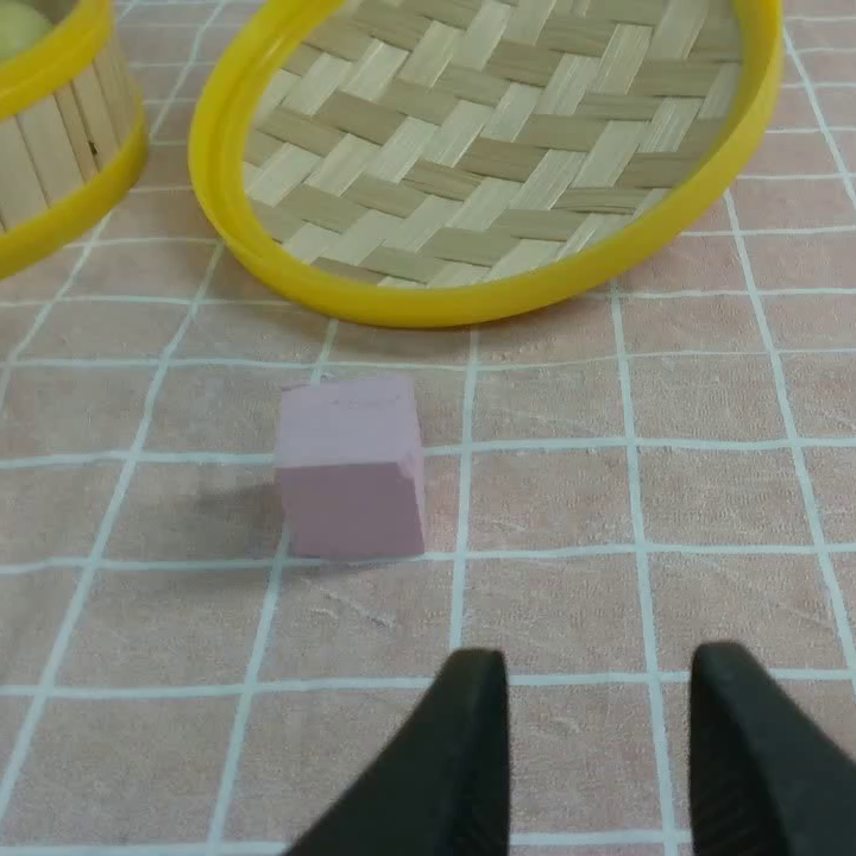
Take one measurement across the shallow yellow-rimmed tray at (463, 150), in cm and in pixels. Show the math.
Real size ≈ 20.8 cm
Edge pixels: (190, 163), (743, 163)
Size in pixels = 743 - 190 = 553 px
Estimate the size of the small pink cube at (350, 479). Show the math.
Real size ≈ 4.7 cm
Edge pixels: (342, 381), (358, 558)
Size in pixels = √((358 - 342)² + (558 - 381)²) = 178 px
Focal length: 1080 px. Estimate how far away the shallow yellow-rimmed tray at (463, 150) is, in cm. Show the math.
Depth = focal length × real size / size in pixels = 1080 × 20.8 / 553 = 40.6 cm
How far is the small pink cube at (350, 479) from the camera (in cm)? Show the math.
Depth = focal length × real size / size in pixels = 1080 × 4.7 / 178 = 28.5 cm
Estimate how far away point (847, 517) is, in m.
0.294
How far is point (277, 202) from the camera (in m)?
0.412
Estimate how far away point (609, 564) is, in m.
0.284
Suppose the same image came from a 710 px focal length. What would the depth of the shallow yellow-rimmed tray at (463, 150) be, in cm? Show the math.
Depth = focal length × real size / size in pixels = 710 × 20.8 / 553 = 26.7 cm
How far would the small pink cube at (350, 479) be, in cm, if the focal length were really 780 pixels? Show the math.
Depth = focal length × real size / size in pixels = 780 × 4.7 / 178 = 20.6 cm
